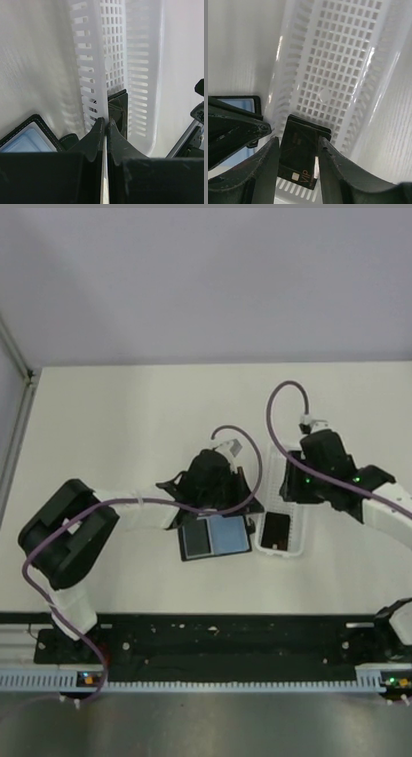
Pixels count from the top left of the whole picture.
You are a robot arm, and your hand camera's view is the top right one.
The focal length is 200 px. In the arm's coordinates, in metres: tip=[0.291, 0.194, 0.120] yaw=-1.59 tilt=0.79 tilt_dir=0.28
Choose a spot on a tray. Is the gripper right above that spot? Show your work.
Tray: at (344, 56)
Spot straight below the gripper: (323, 120)
Offset right in the image: about 0.024 m
Offset up in the image: about 0.074 m
Image right, in the arm's axes = (cos(yaw), sin(yaw)) = (cos(-1.59), sin(-1.59)) = (-0.019, -1.000)
Image up, in the arm's axes = (-sin(yaw), cos(yaw)) = (1.000, -0.019)
Move = offset right * image right + offset up * image up = 0.024 * (-0.019, -1.000) + 0.074 * (1.000, -0.019) = (0.074, -0.025) m
New position = tip + move = (0.291, 0.194) + (0.074, -0.025) = (0.365, 0.169) m
Length of the move = sqrt(0.074^2 + (-0.025)^2) = 0.078 m
Lined up (within 0.02 m)? 0.078 >= 0.02, so no
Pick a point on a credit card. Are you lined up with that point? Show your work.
Credit card: at (299, 166)
Spot straight below the gripper: (323, 120)
Offset right in the image: about -0.029 m
Offset up in the image: about -0.061 m
Image right, in the arm's axes = (cos(yaw), sin(yaw)) = (cos(-1.59), sin(-1.59)) = (-0.019, -1.000)
Image up, in the arm's axes = (-sin(yaw), cos(yaw)) = (1.000, -0.019)
Move = offset right * image right + offset up * image up = -0.029 * (-0.019, -1.000) + (-0.061) * (1.000, -0.019) = (-0.060, 0.030) m
New position = tip + move = (0.291, 0.194) + (-0.060, 0.030) = (0.231, 0.224) m
Length of the move = sqrt((-0.060)^2 + 0.030^2) = 0.067 m
Lined up (within 0.02 m)? 0.067 >= 0.02, so no
